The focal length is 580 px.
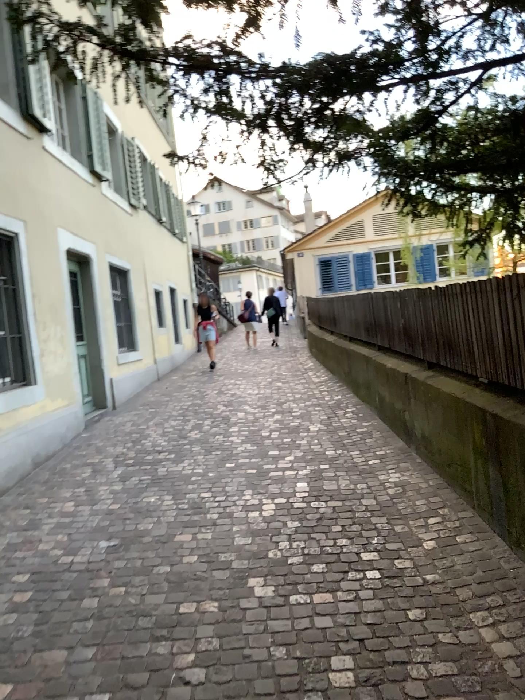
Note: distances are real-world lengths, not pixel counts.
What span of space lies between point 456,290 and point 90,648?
2.78 meters

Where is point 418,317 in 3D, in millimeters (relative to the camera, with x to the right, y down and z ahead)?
(1215, -195, 4500)

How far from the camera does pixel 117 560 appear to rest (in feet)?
10.8

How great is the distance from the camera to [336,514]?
373 cm

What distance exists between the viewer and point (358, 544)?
328cm

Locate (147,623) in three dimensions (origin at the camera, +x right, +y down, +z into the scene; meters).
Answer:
(-0.52, 1.28, 2.65)

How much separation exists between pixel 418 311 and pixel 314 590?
2.39 metres

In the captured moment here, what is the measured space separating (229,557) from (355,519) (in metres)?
0.86

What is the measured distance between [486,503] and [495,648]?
1.11 metres

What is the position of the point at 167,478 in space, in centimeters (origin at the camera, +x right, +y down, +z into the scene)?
(-76, 110, 471)

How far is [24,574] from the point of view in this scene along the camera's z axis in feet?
10.4

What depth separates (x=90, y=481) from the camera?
187 inches

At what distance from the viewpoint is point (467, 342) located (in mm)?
3588

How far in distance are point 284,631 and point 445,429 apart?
1.98 metres

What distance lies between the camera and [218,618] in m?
2.64

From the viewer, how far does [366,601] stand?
8.83ft

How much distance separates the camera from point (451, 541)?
125 inches
